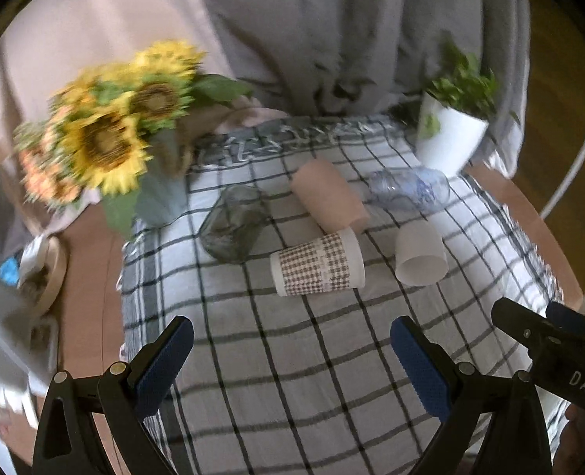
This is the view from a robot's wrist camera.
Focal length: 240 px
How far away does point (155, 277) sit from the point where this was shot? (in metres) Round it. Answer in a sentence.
That's 0.29 m.
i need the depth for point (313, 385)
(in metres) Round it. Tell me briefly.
0.22 m.
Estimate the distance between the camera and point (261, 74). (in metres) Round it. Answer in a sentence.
Point (261, 74) sits about 0.41 m away.
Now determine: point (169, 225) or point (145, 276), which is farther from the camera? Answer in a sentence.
It would be point (169, 225).
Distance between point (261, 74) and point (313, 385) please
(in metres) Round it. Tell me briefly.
Straight line: 0.53 m.
